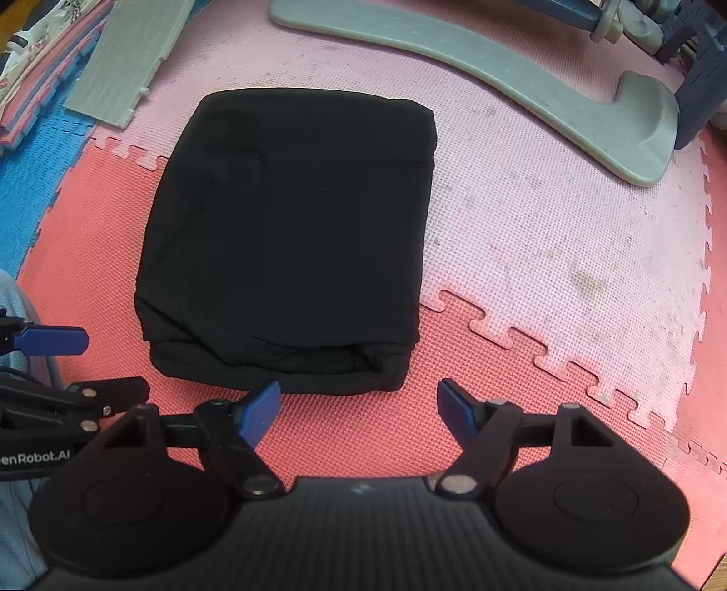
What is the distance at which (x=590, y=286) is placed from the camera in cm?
31.4

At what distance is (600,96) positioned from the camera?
0.353 metres

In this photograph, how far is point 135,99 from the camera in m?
0.342

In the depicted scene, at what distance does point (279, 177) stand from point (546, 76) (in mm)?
404

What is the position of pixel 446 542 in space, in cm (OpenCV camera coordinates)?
(1.2, 3.5, 4.2)

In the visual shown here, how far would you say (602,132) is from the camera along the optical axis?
32.2 cm

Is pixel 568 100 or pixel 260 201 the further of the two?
pixel 568 100

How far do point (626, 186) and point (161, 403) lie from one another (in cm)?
62.3

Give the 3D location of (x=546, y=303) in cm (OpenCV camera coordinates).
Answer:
(18.5, -1.0, 31.4)

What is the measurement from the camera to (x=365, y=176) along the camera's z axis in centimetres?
26.3

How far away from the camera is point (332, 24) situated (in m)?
0.355

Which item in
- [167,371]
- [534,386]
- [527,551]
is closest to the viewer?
[527,551]

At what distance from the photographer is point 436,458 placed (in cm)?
28.9

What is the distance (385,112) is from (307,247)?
5.67 inches

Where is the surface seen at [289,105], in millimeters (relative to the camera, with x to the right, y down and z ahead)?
(-70, -189, 261)

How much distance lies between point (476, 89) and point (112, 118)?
0.532 meters

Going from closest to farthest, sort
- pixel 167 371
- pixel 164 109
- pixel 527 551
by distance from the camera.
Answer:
pixel 527 551, pixel 167 371, pixel 164 109

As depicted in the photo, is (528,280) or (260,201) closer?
(260,201)

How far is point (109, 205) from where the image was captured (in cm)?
34.3

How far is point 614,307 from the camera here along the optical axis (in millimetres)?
310

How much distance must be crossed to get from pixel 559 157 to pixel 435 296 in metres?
0.247

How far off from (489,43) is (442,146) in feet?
0.741

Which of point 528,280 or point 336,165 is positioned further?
point 528,280
